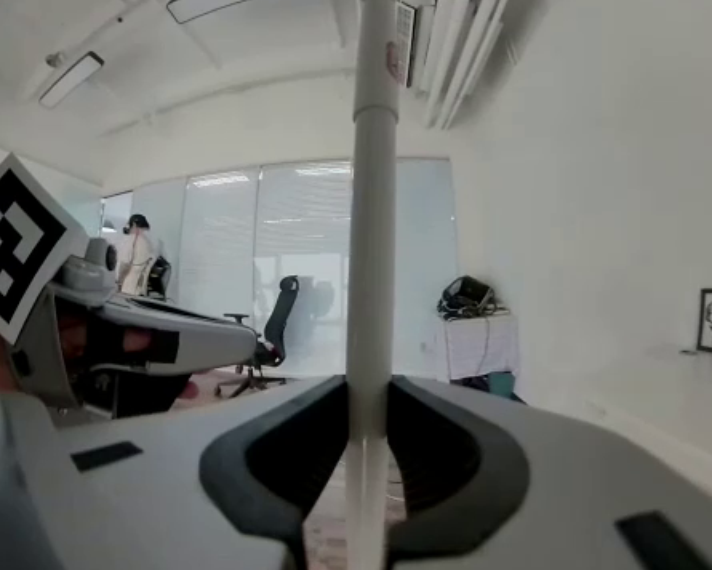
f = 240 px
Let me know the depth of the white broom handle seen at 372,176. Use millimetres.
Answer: 96 millimetres
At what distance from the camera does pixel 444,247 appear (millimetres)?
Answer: 2345 millimetres
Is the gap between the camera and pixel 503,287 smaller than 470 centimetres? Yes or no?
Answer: yes
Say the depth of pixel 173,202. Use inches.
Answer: 105.7 inches
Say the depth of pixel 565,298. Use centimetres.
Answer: 111.1 centimetres
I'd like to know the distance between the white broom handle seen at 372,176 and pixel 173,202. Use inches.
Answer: 144.9 inches
